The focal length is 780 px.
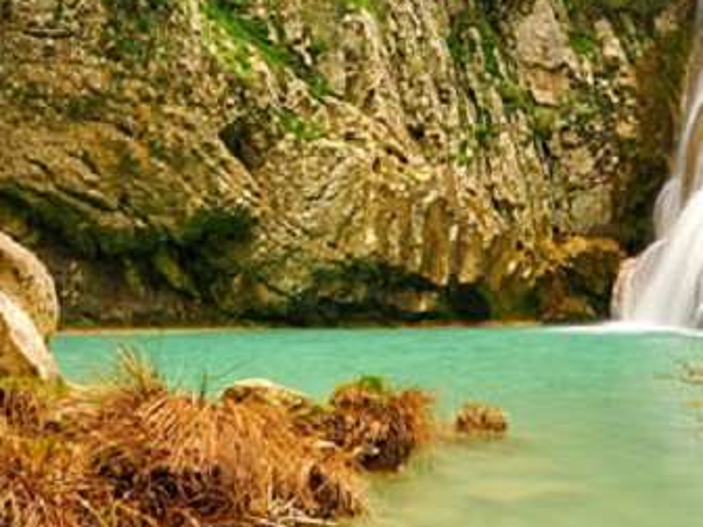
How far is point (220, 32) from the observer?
15702 mm

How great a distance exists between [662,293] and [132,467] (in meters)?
15.7

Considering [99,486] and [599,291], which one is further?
[599,291]

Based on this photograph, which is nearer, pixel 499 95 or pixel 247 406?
pixel 247 406

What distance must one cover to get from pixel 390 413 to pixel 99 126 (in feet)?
39.2

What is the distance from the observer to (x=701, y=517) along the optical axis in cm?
376

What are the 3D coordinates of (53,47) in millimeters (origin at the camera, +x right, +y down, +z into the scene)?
(-5421, -3989, 14666)

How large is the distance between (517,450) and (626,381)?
12.3 ft

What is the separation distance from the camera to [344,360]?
1143 cm

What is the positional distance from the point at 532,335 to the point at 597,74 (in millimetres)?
9605

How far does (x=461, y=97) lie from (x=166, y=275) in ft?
28.2

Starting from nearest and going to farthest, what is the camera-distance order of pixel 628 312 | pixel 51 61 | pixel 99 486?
pixel 99 486
pixel 51 61
pixel 628 312

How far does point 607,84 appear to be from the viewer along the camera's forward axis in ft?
69.8

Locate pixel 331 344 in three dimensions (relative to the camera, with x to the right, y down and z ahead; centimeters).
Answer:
(-31, 144, 1416)

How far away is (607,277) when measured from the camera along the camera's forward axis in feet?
65.0

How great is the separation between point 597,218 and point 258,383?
689 inches

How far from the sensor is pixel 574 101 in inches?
832

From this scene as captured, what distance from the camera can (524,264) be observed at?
18.9 metres

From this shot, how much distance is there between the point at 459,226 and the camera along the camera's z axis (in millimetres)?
17753

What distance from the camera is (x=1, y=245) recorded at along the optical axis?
5.70 m

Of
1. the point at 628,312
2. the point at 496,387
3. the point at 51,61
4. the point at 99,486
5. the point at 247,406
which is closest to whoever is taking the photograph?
the point at 99,486

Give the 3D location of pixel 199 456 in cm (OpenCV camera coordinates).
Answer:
(-60, 78, 324)

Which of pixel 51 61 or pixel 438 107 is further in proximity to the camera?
pixel 438 107
